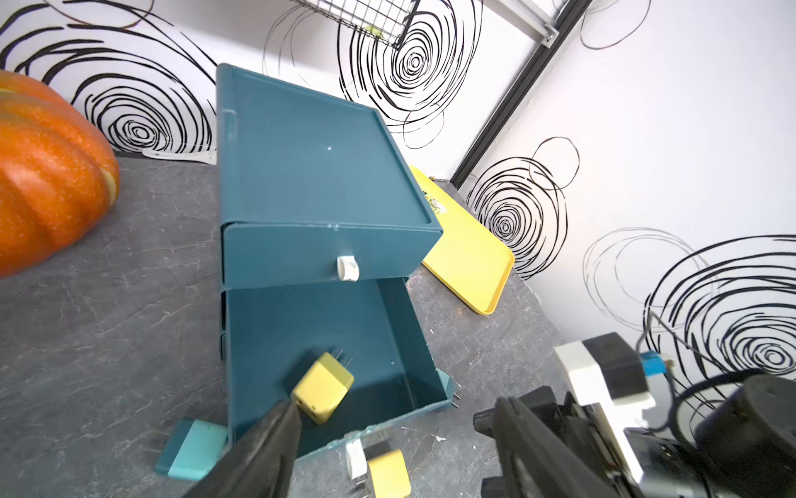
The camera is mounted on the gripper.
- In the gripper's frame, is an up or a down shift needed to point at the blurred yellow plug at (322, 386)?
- Shift down.
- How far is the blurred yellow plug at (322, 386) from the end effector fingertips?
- Looks like 7.4 inches.
